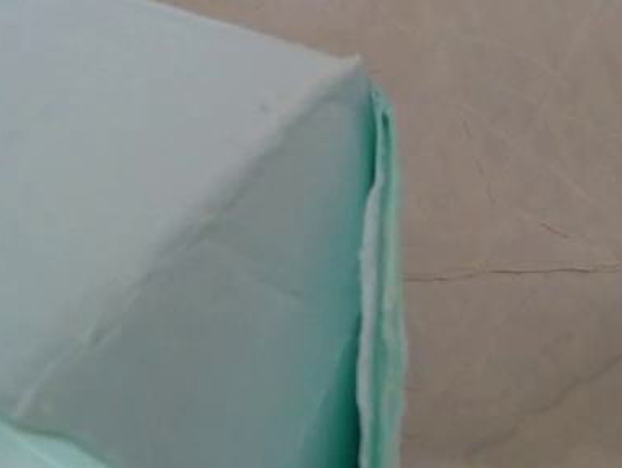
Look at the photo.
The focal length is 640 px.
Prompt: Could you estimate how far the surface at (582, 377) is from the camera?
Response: 13.8 cm, roughly.

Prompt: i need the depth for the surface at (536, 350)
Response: Estimated at 14.3 cm.

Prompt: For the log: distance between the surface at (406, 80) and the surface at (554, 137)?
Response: They're about 4.0 cm apart.

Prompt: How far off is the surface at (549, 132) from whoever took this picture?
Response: About 15.0 cm from the camera.

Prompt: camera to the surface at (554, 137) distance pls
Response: Around 14.9 cm.

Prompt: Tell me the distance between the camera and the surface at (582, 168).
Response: Estimated at 14.5 cm.

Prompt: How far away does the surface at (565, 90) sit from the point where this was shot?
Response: Somewhere near 15.0 cm.

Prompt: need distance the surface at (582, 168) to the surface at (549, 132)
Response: It comes to 1.2 cm.

